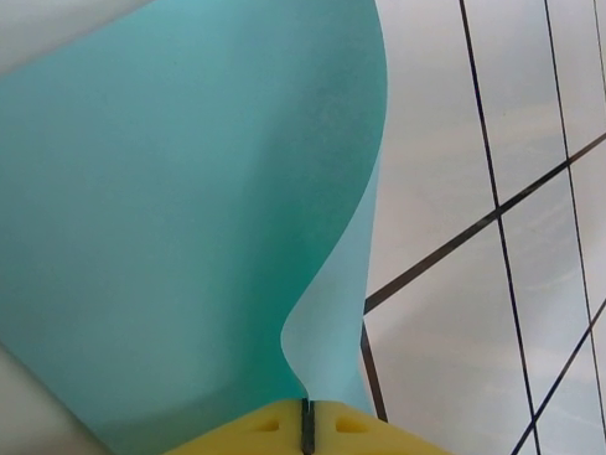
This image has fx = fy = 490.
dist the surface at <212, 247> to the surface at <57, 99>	3.9 cm.
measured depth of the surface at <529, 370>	22.0 cm.
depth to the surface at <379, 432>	7.6 cm.
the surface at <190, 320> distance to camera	9.6 cm.
